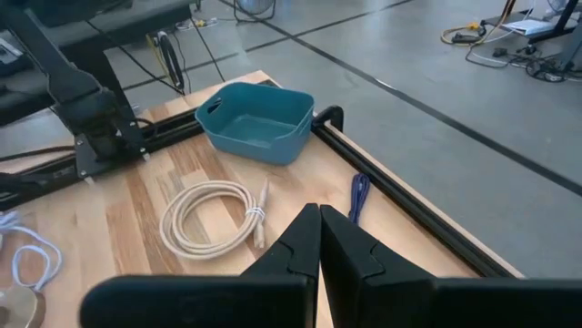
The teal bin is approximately 21.9 cm in width.
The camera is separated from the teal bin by 62.7 cm.
